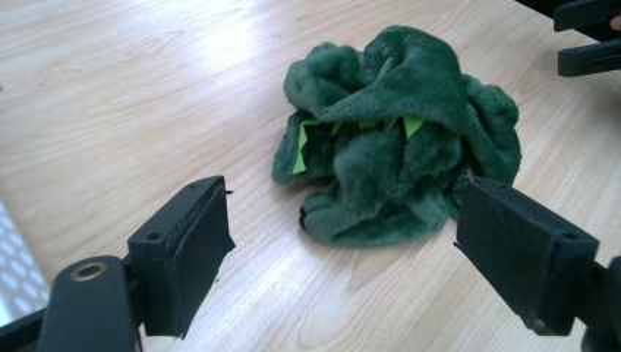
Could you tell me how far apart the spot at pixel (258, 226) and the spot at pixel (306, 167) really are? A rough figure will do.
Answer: Roughly 5 cm
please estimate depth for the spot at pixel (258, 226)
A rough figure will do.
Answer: Roughly 21 cm
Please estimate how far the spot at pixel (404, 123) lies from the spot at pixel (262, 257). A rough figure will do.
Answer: Roughly 12 cm
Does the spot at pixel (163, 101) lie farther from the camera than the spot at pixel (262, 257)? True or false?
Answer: True
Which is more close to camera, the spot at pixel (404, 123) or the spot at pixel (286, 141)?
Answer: The spot at pixel (404, 123)
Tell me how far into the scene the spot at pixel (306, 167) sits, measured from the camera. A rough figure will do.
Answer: Roughly 21 cm
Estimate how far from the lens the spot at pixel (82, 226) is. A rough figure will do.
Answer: Roughly 20 cm
